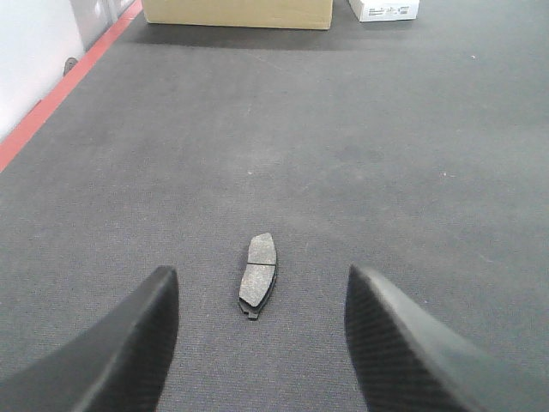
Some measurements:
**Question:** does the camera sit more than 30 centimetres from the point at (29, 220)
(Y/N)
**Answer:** Y

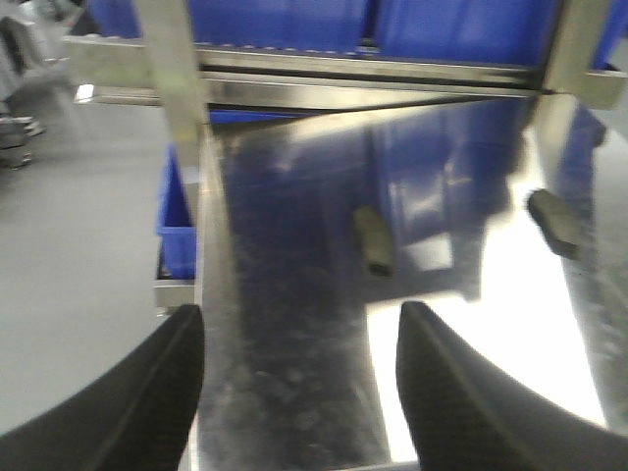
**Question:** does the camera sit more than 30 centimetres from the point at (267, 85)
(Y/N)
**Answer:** Y

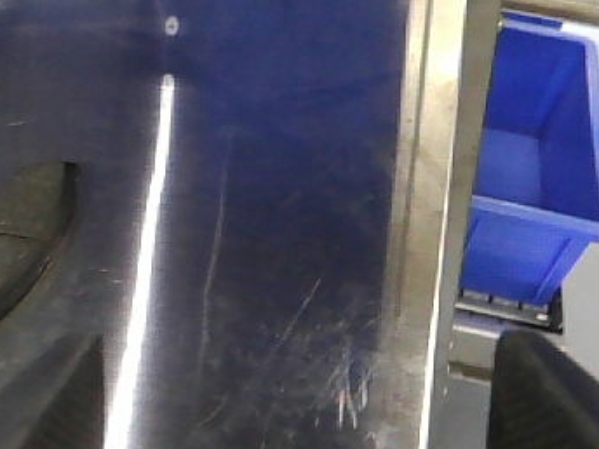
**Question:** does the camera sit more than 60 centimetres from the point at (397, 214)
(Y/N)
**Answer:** N

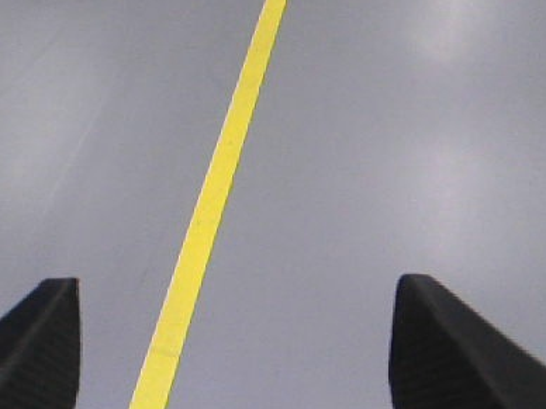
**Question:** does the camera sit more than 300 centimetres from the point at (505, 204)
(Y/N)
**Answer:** N

